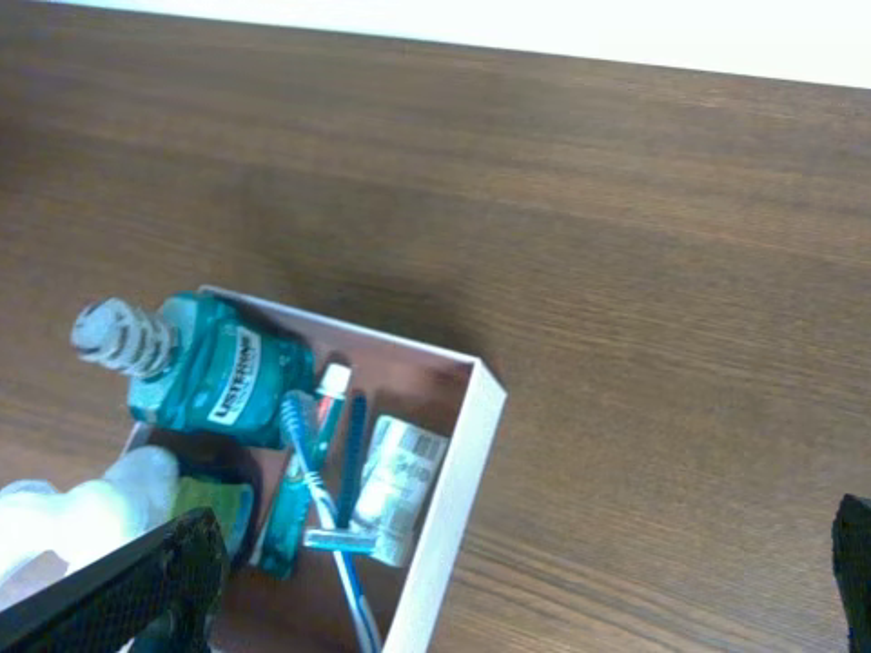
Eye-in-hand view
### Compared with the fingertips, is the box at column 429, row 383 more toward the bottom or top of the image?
The box at column 429, row 383 is nearer the top of the image than the fingertips.

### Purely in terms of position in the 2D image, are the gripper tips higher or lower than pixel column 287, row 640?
The gripper tips are higher in the 2D image.

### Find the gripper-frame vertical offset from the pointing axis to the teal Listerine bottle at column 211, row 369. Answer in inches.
The gripper should go 3.4 inches down.

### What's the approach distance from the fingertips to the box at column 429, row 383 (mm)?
I'd say 296 millimeters.

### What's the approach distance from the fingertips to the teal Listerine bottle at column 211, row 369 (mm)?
I'd say 212 millimeters.

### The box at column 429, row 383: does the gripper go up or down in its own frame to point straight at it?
For pointing at the box at column 429, row 383, the required vertical shift in the gripper frame is down.

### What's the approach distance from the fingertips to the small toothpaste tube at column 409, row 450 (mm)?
I'd say 238 millimeters.

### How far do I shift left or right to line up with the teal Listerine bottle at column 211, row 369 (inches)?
Best guess: 6.5 inches to the left.

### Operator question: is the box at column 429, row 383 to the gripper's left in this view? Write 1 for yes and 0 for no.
1

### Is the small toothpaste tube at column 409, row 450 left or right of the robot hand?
Easy: left.

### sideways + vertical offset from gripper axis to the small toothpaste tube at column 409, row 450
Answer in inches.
It's 2.5 inches to the left and 6.3 inches down.

